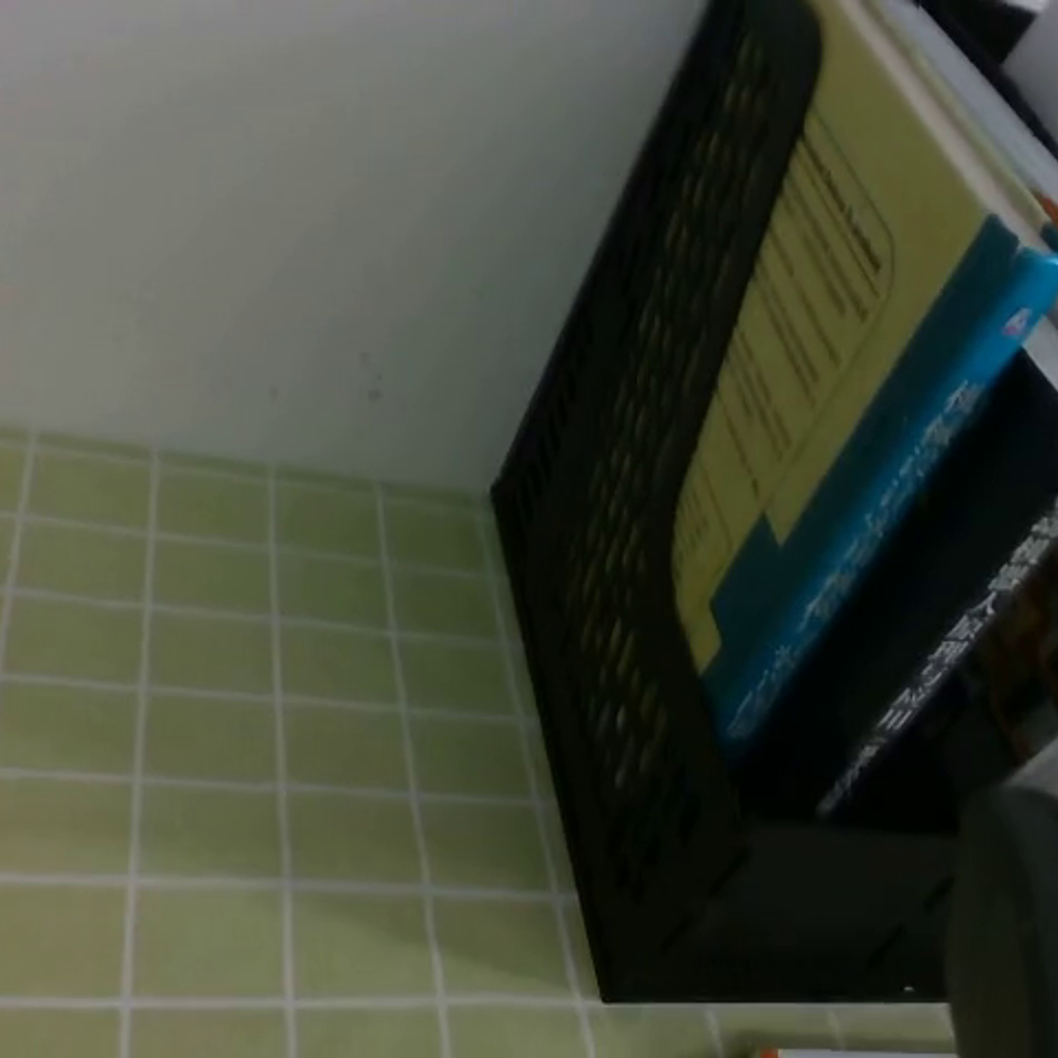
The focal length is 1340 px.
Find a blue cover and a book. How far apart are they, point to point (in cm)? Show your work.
Blue cover: pixel (1006, 285), depth ≈ 32.1 cm
Book: pixel (1045, 439), depth ≈ 33.1 cm
Offset across the image ≈ 3.8 cm
Depth offset = 33.1 − 32.1 = 1.0 cm
Straight-line distance = √(offset across the image² + depth offset²) = √(3.8² + 1.0²) = 3.9 cm
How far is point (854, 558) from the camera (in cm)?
37.8
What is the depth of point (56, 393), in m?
0.564
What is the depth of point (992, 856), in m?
0.104
